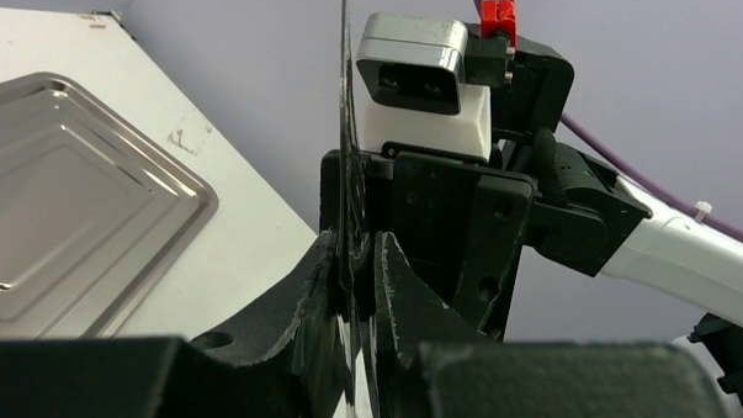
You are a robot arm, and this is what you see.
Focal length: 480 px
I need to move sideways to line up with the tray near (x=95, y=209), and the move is 29.4cm to the left.
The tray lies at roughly 48.6cm from the camera.
